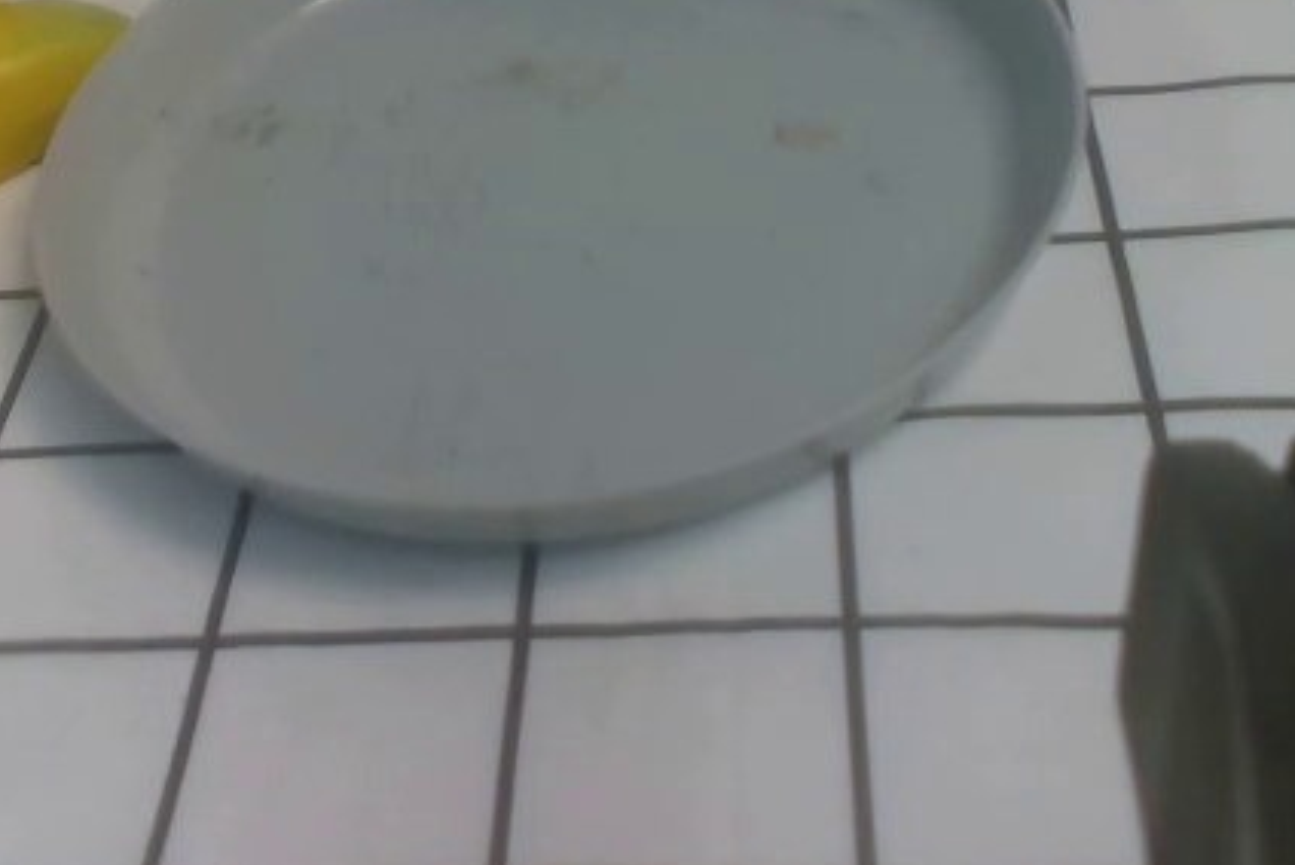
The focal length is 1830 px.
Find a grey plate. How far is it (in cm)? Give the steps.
Position in the image: (557, 187)
Edge pixels: (37, 220), (1077, 155)
Size in pixels = sqrt((1077 - 37)^2 + (220 - 155)^2) = 1042 px
Physical size: about 18.2 cm
Distance from the camera = focal length * physical size / size in pixels = 1830 * 18.2 / 1042 = 32.0 cm
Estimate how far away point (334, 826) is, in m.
0.252
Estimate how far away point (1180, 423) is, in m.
0.285
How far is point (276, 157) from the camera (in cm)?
35.4
